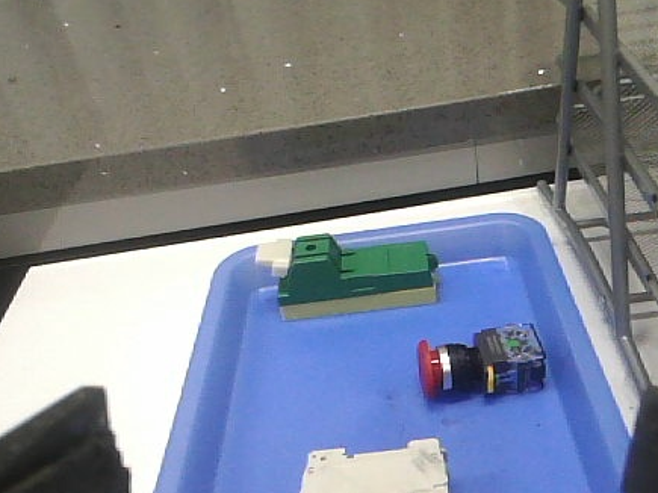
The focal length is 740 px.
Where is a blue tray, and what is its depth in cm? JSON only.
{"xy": [277, 389], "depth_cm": 50.0}
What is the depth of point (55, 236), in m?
0.673
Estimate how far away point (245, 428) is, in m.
0.474
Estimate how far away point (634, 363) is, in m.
0.458
